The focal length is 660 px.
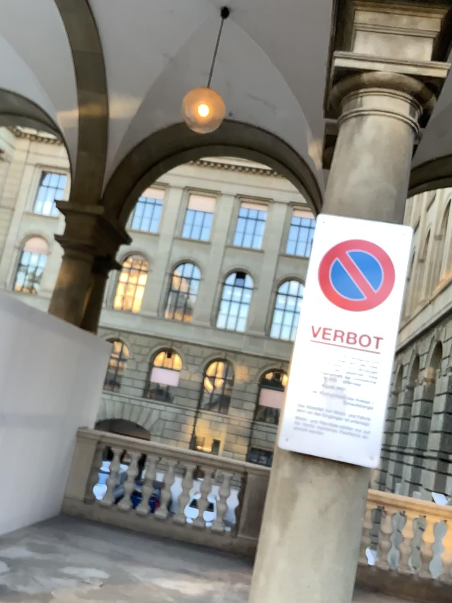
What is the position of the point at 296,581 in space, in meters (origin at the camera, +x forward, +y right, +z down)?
(2.61, 0.28, 1.10)

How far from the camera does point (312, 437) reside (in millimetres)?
2663

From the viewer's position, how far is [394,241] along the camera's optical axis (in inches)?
110

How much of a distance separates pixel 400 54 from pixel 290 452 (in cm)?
183

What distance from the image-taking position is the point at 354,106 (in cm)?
297

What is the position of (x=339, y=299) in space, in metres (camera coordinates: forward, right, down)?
(2.75, 0.47, -0.01)

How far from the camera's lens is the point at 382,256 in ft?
9.09

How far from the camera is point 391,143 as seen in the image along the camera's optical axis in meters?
2.99

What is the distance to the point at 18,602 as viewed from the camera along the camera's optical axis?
4.18 meters

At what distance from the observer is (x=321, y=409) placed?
2.68 meters

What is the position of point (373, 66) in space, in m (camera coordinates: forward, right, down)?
(2.96, 0.66, -1.05)

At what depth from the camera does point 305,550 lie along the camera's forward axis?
262 centimetres

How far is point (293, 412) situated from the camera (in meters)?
2.71
